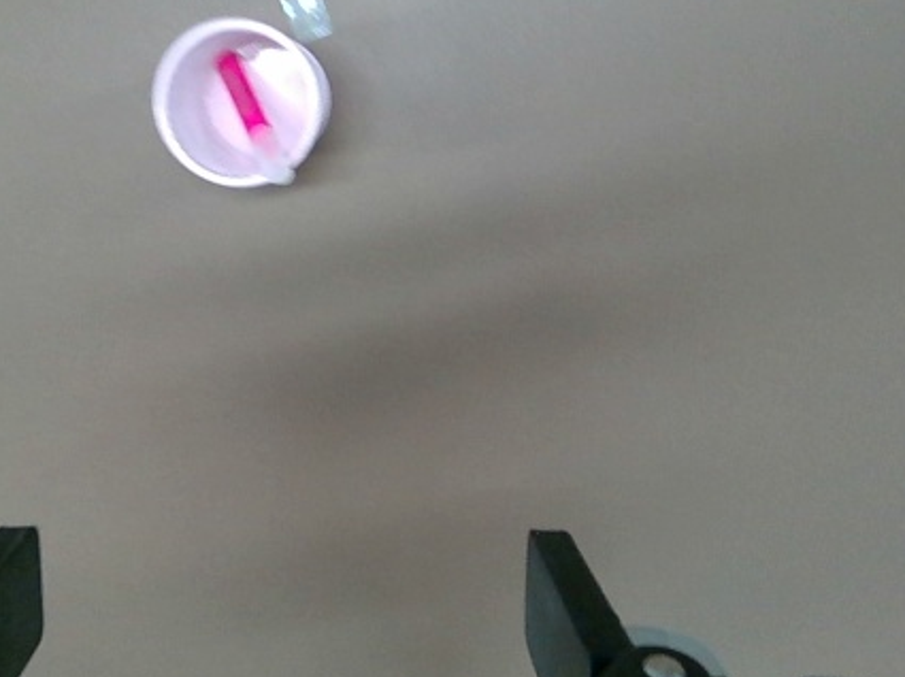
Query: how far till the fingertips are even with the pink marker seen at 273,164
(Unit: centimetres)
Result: 29.9 centimetres
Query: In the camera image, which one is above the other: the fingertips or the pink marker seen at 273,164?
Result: the pink marker seen at 273,164
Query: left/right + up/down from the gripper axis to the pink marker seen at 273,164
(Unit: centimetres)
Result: left 2.6 centimetres, up 7.6 centimetres
